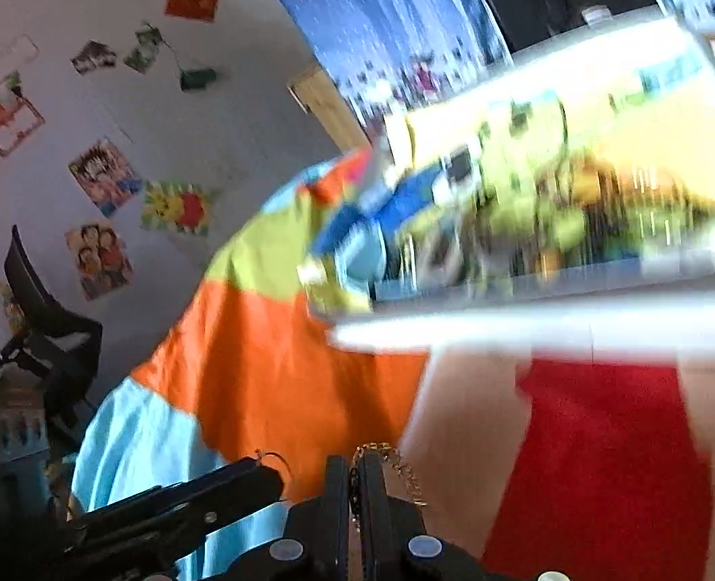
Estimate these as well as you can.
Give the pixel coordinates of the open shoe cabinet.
No open shoe cabinet visible
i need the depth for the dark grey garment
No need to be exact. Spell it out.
No dark grey garment visible
distance camera the spot at pixel 406,266
No need to be exact. Spell it out.
Thirty-two centimetres
how far apart the black chair at 47,310 and the spot at pixel 26,510
No need to be exact. Spell it out.
One hundred thirty-one centimetres
